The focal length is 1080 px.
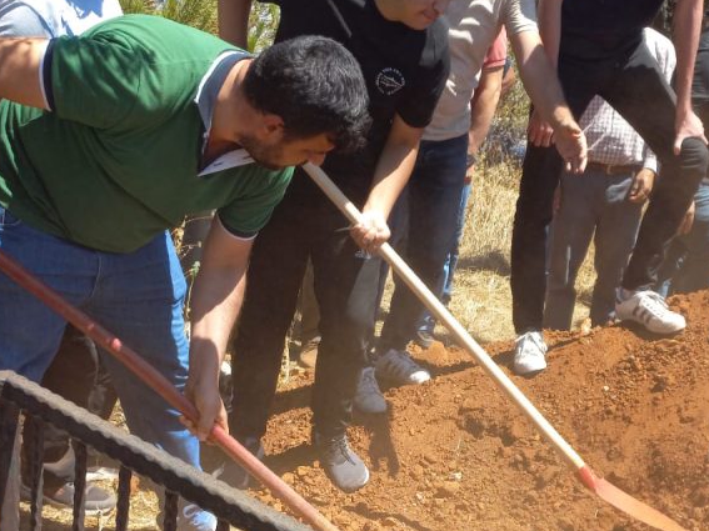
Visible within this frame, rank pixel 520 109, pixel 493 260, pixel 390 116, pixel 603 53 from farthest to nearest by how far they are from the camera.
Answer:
1. pixel 520 109
2. pixel 493 260
3. pixel 603 53
4. pixel 390 116

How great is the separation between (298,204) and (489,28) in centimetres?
113

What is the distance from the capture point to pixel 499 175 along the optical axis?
1060 centimetres

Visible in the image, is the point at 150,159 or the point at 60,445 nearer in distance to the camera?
the point at 150,159

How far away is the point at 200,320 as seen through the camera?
9.61 ft

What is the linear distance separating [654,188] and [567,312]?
1.22 m

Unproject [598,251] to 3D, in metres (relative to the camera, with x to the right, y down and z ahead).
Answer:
(1.28, -0.07, 5.62)

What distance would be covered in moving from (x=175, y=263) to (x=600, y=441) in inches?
80.1

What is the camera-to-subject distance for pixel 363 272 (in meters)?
3.90

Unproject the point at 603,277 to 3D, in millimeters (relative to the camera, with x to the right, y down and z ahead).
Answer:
(1322, 67, 5696)

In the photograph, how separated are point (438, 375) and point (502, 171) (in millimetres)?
6117

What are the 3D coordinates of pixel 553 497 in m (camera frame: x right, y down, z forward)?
(0.74, 0.87, 4.03)

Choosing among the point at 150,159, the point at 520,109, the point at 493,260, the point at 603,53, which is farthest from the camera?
the point at 520,109

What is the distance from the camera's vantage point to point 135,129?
2527 millimetres

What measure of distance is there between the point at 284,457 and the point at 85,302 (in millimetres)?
1539

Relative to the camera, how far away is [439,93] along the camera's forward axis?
3.44 m

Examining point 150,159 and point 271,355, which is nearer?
point 150,159

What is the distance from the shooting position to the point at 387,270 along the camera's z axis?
187 inches

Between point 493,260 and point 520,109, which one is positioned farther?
point 520,109

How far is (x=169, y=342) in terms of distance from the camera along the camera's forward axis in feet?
9.77

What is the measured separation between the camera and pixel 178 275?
120 inches

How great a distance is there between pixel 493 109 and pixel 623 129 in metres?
0.83

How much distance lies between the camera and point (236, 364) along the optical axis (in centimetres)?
376
